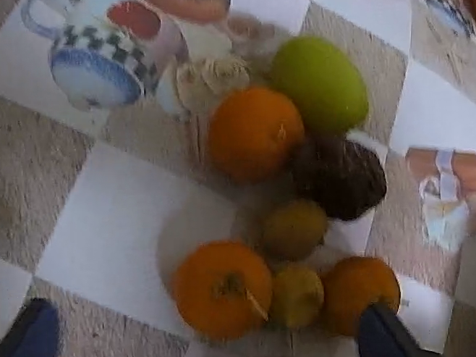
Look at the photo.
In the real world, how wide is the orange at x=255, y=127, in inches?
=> It's about 1.3 in across.
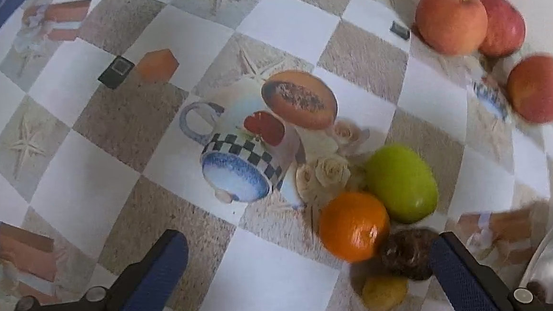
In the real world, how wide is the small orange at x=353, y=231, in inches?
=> It's about 1.4 in across.
